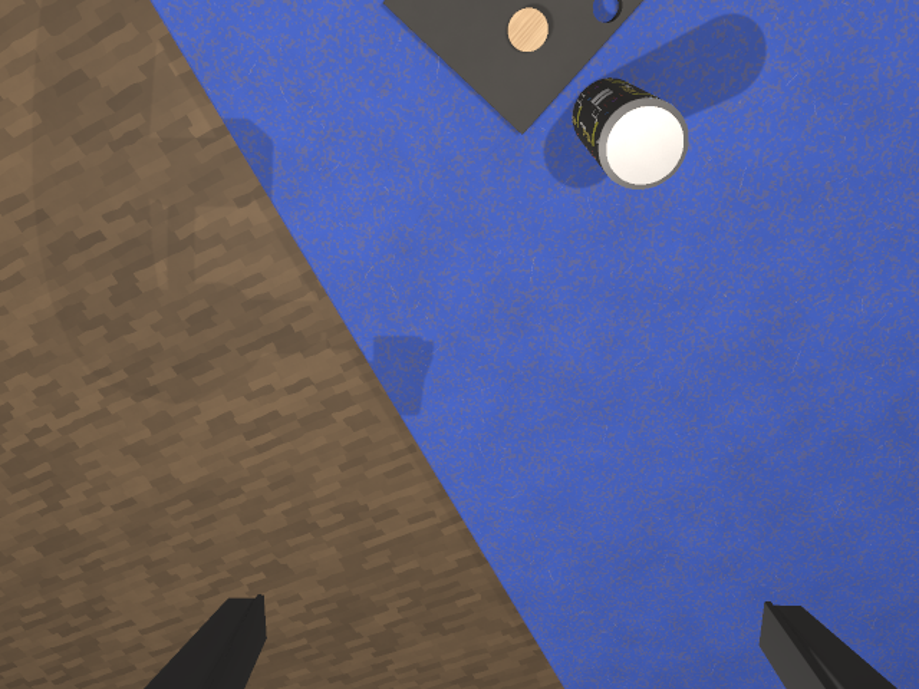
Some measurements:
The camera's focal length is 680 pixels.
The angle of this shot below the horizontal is 64°.
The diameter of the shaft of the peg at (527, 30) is 28 millimeters.
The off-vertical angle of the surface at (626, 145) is 90°.
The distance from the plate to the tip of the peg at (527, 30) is 8 millimeters.
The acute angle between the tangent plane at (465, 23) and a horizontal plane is 0°.
